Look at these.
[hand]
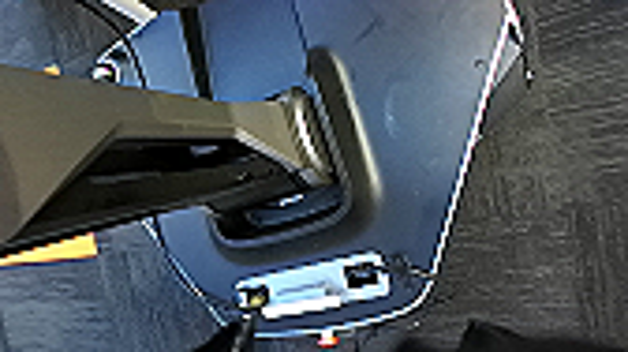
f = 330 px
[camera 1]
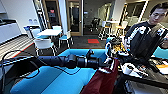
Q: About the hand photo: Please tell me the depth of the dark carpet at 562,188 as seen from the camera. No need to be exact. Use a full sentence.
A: The distance from the camera to the dark carpet at 562,188 is 0.60 m.
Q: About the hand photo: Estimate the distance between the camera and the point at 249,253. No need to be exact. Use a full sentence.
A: The camera sees the point at 249,253 at a depth of 0.49 m.
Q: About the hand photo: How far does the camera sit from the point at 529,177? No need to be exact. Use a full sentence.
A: The estimated depth of the point at 529,177 from the camera is 0.61 m.
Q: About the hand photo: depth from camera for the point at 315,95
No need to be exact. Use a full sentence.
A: The point at 315,95 is at a depth of 0.41 m.
